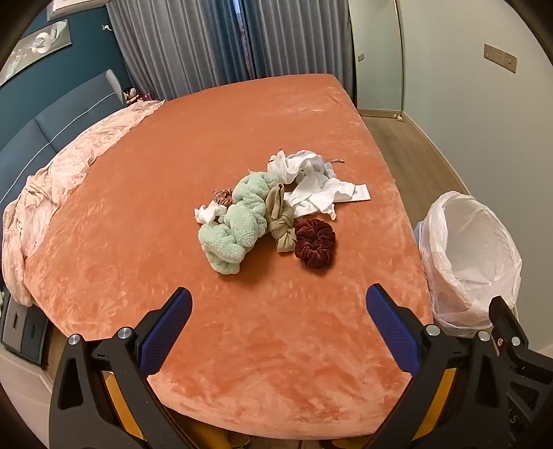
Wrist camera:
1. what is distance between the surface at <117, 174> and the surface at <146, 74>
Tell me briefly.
roughly 191.1 cm
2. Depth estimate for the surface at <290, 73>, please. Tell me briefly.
Its depth is about 166.2 cm.
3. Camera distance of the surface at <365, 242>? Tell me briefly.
That's 33.5 cm.
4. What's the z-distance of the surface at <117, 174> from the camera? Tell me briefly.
Somewhere near 70.6 cm.
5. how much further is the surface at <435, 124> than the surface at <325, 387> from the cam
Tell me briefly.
My estimate is 95.2 cm.
